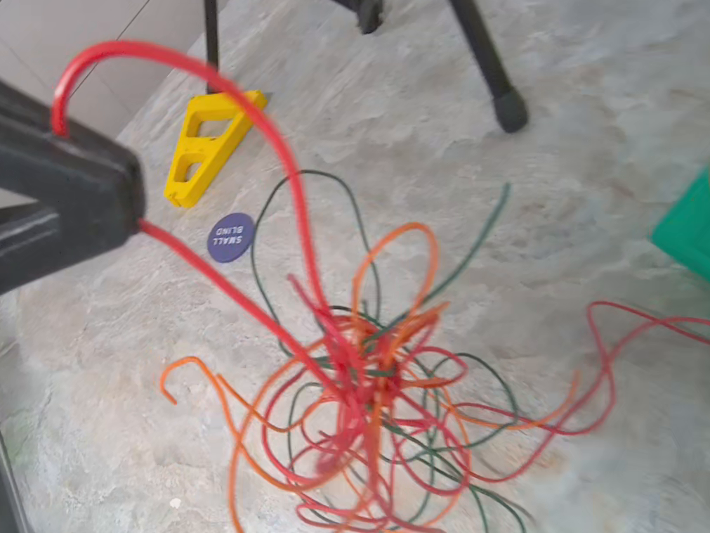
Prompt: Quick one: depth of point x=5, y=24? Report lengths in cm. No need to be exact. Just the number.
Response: 51

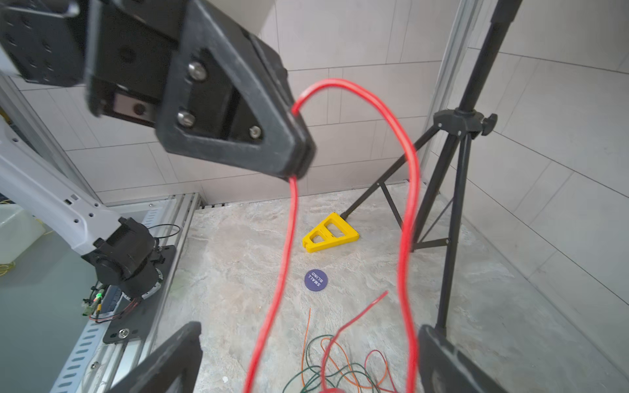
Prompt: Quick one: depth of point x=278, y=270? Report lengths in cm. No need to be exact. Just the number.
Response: 49

